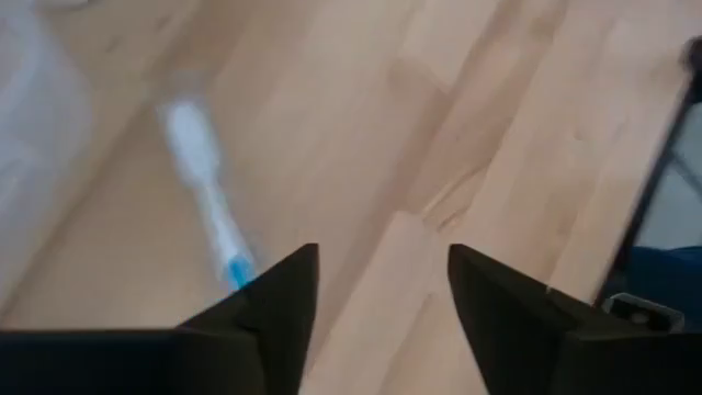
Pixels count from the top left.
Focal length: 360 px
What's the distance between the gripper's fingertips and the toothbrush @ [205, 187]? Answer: 9.9 centimetres
